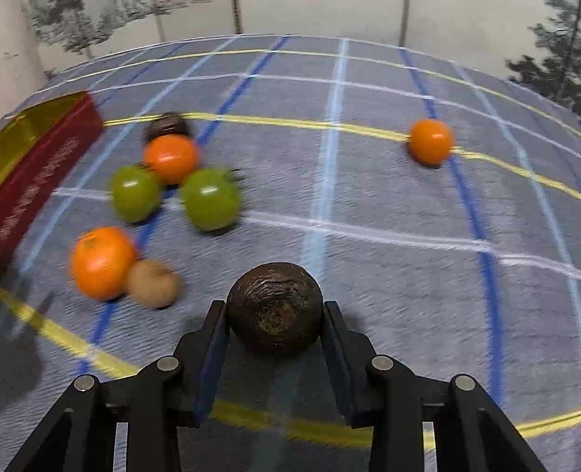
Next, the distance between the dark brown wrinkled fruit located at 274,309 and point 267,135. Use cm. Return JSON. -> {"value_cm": 16}
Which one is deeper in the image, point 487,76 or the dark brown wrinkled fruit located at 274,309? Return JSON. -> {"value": "point 487,76"}
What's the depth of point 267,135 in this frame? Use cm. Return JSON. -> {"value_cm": 22}
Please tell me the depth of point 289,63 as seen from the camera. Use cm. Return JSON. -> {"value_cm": 33}
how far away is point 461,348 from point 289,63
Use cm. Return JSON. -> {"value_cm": 37}
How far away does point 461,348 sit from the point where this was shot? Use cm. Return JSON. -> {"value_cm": 12}
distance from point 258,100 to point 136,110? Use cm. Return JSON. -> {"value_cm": 15}
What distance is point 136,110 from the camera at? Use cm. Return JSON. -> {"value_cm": 27}
